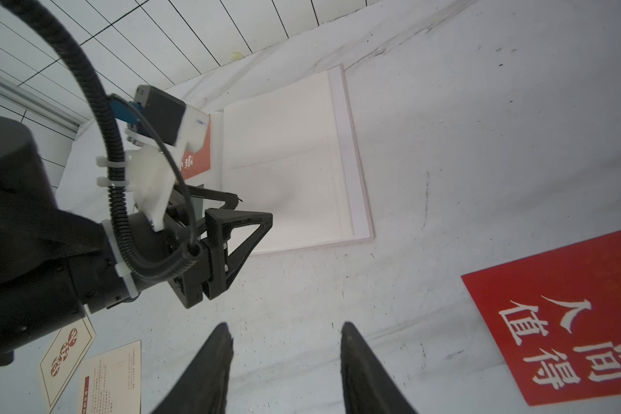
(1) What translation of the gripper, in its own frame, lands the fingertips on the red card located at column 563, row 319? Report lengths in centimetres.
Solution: Right 21.8 centimetres, down 7.4 centimetres, forward 6.8 centimetres.
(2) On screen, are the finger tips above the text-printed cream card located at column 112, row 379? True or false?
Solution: True.
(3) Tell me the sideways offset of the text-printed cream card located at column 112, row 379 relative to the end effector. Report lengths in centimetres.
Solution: Left 25.9 centimetres.
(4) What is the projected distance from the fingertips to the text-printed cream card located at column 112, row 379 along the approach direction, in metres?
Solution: 0.145 metres.
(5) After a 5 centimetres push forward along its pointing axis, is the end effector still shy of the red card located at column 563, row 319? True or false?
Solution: True.
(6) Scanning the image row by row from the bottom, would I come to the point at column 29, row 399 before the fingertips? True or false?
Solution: True.
